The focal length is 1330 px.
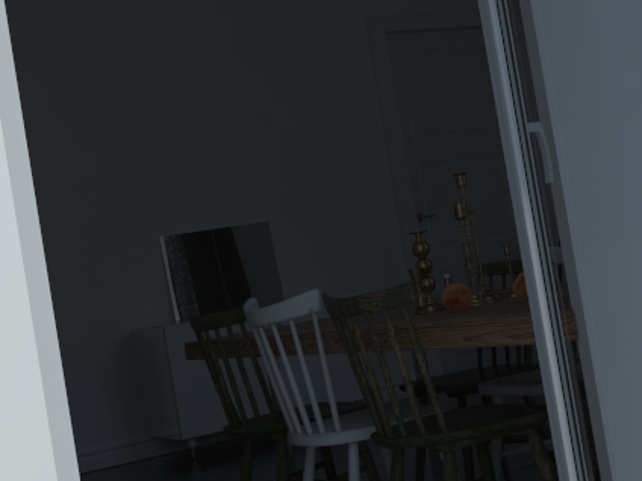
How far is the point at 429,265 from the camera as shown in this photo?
3.99 meters

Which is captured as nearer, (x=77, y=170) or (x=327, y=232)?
(x=77, y=170)

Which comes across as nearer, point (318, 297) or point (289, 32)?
point (318, 297)

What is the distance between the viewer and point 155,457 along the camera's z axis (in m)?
7.68

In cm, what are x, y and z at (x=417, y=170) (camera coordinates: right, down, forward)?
(63, -46, 871)

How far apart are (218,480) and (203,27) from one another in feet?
9.83

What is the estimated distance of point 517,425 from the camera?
3.31m

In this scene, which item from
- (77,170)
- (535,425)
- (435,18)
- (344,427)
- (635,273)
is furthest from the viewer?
(635,273)

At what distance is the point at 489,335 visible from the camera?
2.98 m

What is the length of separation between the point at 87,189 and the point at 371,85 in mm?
1997

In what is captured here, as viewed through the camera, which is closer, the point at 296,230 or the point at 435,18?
the point at 296,230

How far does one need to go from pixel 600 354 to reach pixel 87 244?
28.8 ft

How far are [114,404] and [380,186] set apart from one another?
2182mm

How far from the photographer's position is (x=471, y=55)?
8.99m

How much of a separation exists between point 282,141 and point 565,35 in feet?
27.6

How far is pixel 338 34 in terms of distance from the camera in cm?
849

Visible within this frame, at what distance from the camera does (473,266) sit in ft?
12.8

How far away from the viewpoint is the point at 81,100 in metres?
7.72

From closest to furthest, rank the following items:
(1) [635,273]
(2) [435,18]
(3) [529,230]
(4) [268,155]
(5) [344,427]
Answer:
(3) [529,230], (5) [344,427], (4) [268,155], (2) [435,18], (1) [635,273]

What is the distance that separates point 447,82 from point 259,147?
1491 millimetres

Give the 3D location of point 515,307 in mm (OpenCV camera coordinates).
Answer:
(494, 171, 3356)

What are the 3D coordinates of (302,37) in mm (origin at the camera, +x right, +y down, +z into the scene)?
(-115, -1279, 8371)

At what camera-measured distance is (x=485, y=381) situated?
4.34 metres
